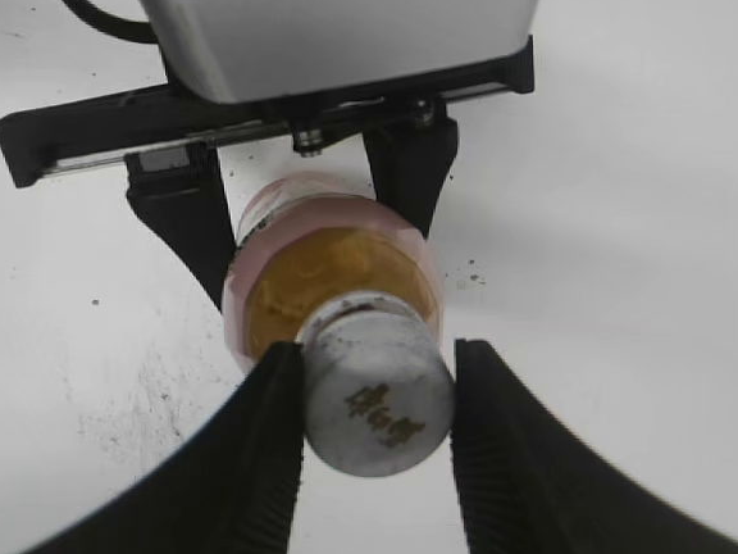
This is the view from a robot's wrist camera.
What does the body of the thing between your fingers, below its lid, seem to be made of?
It looks like clear plastic or glass.
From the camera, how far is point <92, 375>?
13.0 inches
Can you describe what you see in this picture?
My two black fingers are reaching down on either side of a capped bottle with amber-coloured contents, which stands on a pale, marked surface below another black gripper-like device.
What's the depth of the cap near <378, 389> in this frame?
4.1 inches
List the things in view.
Capped bottle, black gripper fingers, grey-and-black device, black cable, pale surface
